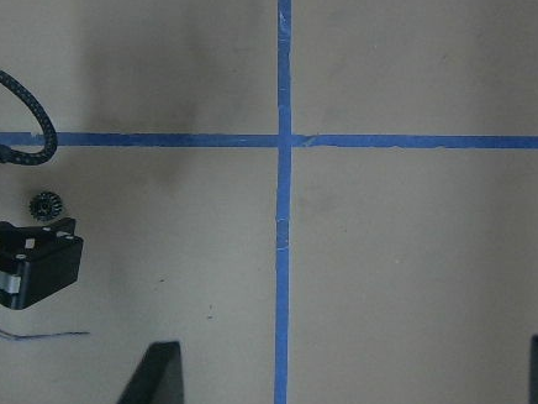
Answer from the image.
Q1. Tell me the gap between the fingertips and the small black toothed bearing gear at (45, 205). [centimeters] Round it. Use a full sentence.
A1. From the fingertips, the distance to the small black toothed bearing gear at (45, 205) comes to 35 cm.

